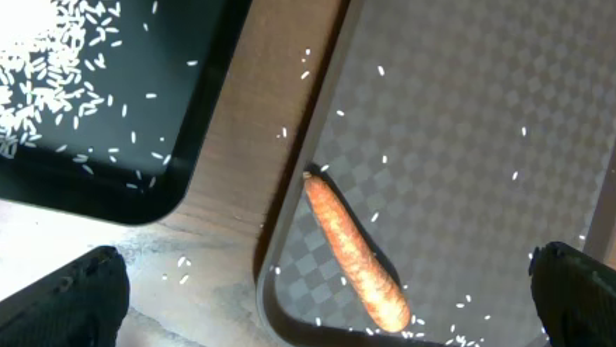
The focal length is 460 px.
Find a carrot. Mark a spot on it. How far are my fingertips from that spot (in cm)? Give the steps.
Where the fingertips would meet: pixel (321, 269), depth ≈ 9.5 cm
Carrot: pixel (373, 284), depth ≈ 30.0 cm
Ahead = object depth - fingertip depth = 30.0 - 9.5 = 20.5 cm
Right of the fingertips ≈ 3.2 cm
Down from the fingertips ≈ 8.3 cm
Total distance = sqrt(ahead^2 + right^2 + down^2) = sqrt(20.5^2 + 3.2^2 + 8.3^2) = 22.3 cm
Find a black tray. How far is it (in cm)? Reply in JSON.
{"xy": [511, 17], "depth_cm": 35.2}
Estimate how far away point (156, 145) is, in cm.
26.7
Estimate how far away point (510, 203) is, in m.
0.365
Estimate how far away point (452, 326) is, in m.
0.355
